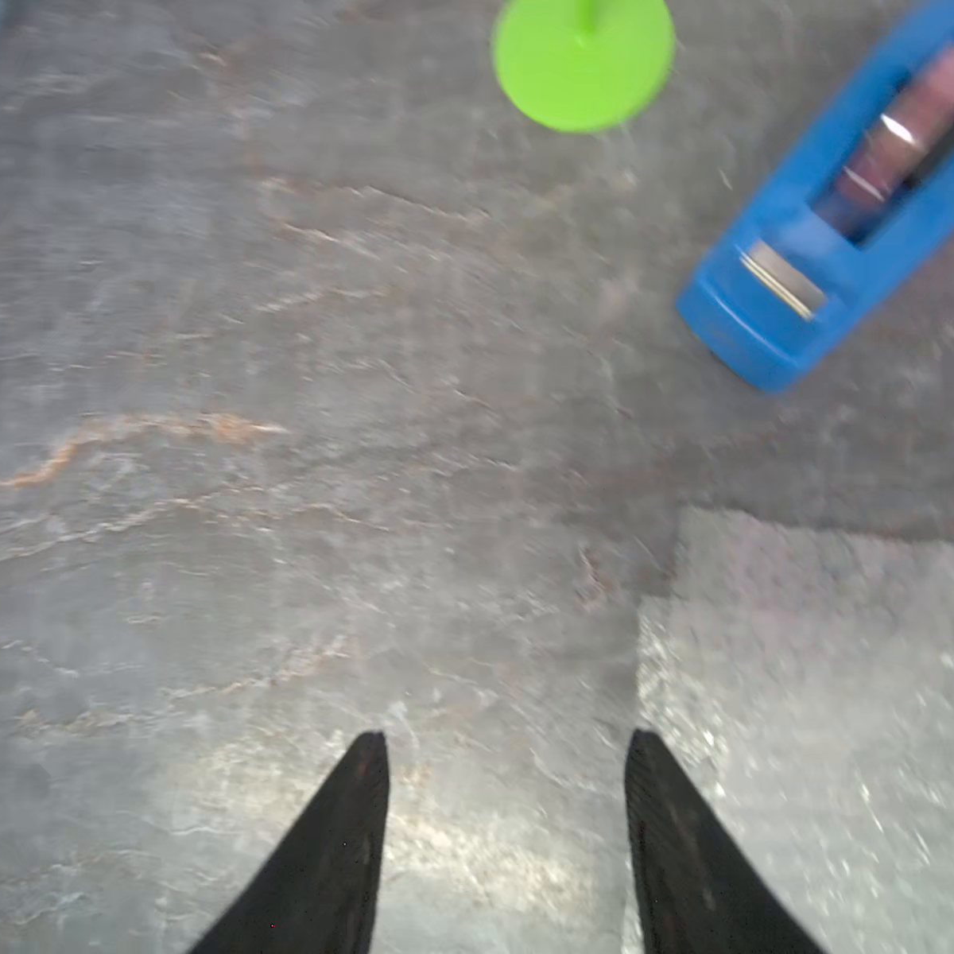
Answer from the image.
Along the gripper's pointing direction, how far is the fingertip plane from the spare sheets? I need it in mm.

65

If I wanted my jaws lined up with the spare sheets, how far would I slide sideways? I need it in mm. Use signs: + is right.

142

